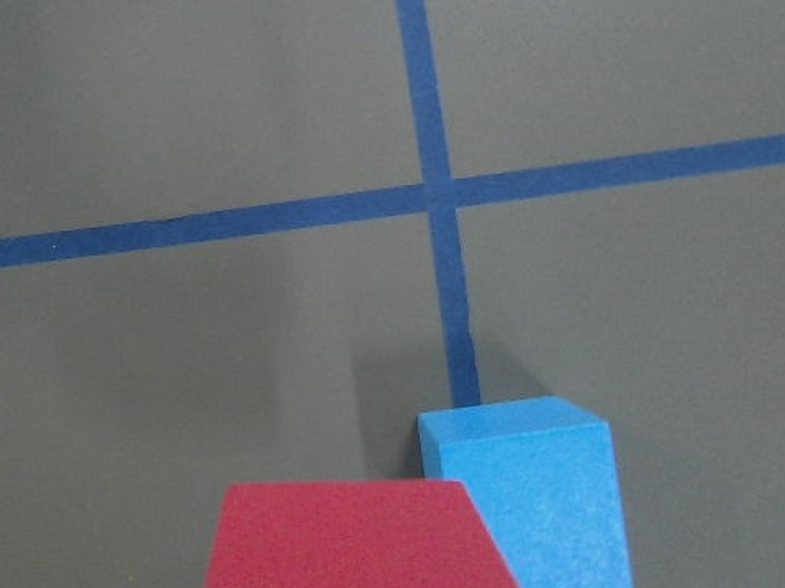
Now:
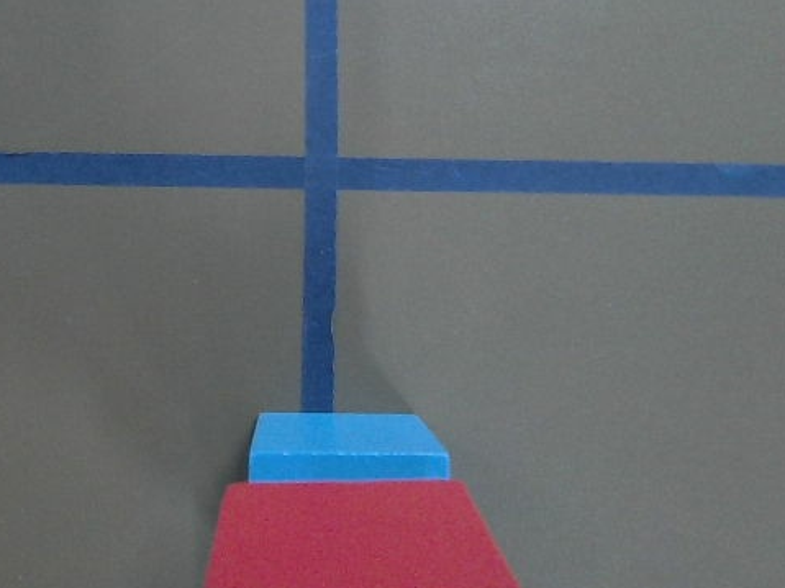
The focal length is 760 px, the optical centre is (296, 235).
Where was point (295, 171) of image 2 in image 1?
[417, 197]
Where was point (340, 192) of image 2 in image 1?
[458, 210]
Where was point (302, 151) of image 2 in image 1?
[420, 179]
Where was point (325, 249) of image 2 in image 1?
[453, 262]
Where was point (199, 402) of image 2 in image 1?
[364, 410]
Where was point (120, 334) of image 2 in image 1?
[286, 362]
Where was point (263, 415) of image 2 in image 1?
[421, 415]
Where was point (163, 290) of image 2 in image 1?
[317, 318]
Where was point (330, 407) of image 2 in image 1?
[478, 399]
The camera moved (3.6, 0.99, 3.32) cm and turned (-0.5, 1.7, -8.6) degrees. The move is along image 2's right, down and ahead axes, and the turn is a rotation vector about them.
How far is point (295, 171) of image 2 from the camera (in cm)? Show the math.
Same point in image 1: (417, 197)
Lens distortion: small
Without the rotation = (417, 197) rotated by (0.5, -1.7, 8.6) degrees = (399, 207)
Shift in x = 399 - 295 = 104 px
Pixels from centre = 399 - 296 = 103 px
Depth = (focal length · move right - pixels from centre · move ahead) / shift = (760 · 3.6 - 103 · 3.32) / 104 = (2736 - 341.96) / 104 = 2394.04 / 104 = 23.0 cm
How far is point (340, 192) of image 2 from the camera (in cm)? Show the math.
Same point in image 1: (458, 210)
Lens distortion: small
Without the rotation = (458, 210) rotated by (0.5, -1.7, 8.6) degrees = (437, 226)
Shift in x = 437 - 340 = 97 px
Pixels from centre = 437 - 296 = 141 px
Depth = (focal length · move right - pixels from centre · move ahead) / shift = (760 · 3.6 - 141 · 3.32) / 97 = (2736 - 468.12) / 97 = 2267.88 / 97 = 23.4 cm
